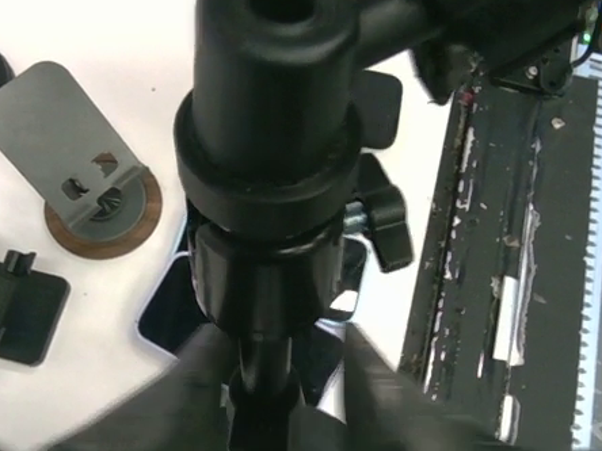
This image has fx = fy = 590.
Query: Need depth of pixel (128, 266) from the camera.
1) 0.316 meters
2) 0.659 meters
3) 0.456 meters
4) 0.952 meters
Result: 3
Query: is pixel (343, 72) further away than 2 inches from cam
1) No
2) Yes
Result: 2
